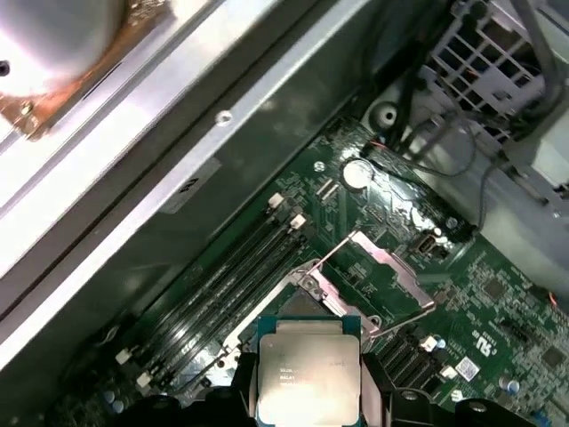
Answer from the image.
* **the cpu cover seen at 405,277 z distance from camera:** 24.3 cm
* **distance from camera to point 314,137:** 25.4 cm
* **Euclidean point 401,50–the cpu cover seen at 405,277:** 16.6 cm
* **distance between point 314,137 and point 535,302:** 19.1 cm
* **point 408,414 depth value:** 9.8 cm
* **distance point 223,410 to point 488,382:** 21.1 cm
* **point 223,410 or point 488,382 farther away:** Point 488,382
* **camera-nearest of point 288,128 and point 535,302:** Point 288,128
